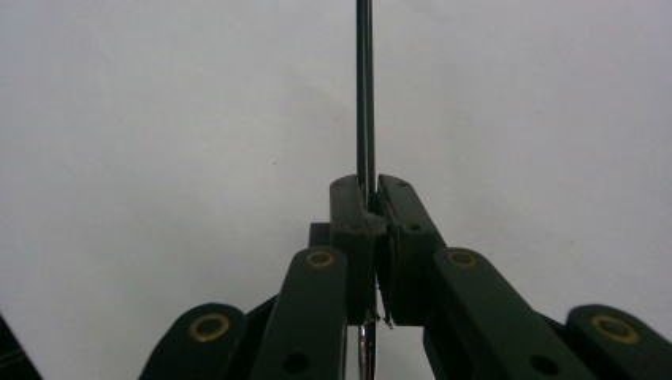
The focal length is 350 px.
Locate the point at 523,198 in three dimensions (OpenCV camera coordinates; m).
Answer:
(0.090, 0.004, 0.165)

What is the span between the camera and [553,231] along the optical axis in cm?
15.9

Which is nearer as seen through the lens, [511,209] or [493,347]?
[493,347]

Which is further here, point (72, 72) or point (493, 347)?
point (72, 72)

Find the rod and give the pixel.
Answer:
[365,87]

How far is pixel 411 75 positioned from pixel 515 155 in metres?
0.07

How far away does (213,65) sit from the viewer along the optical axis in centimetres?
20.3

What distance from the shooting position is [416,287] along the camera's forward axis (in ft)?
0.25

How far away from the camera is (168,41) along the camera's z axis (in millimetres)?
212

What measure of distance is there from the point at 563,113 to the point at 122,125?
0.24 m

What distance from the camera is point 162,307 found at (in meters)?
0.17

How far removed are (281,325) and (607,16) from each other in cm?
23.8

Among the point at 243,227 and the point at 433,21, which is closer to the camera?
the point at 243,227

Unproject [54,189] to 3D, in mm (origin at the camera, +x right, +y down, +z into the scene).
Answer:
(-156, 0, 190)

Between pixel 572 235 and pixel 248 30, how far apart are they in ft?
0.68

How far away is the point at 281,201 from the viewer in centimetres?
17.6

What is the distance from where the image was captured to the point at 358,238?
76 mm

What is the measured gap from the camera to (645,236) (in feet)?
0.51
